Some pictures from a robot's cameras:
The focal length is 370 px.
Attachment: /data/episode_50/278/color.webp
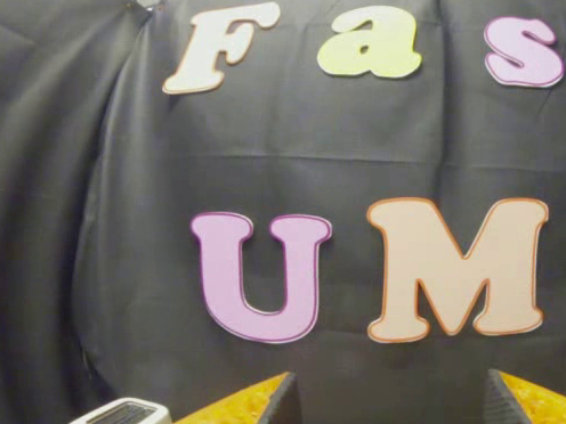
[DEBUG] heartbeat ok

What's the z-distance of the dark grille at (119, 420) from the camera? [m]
Around 0.555 m
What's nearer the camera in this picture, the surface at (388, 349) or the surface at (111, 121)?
The surface at (388, 349)
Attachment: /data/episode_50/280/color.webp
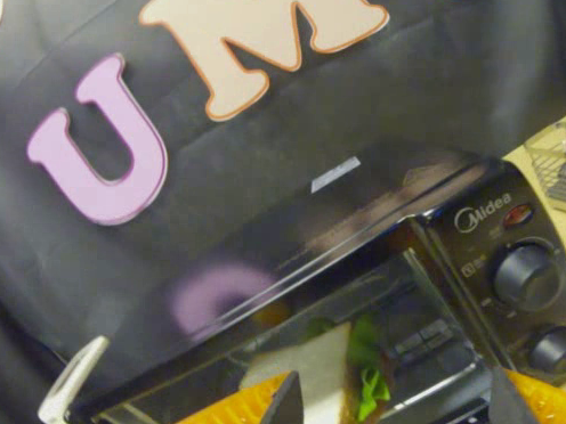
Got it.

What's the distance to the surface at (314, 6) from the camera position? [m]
Around 0.570 m
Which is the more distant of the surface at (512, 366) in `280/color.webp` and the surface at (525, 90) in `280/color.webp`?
The surface at (525, 90) in `280/color.webp`
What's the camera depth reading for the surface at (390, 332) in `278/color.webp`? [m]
Around 0.656 m
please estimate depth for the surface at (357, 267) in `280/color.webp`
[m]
Around 0.150 m
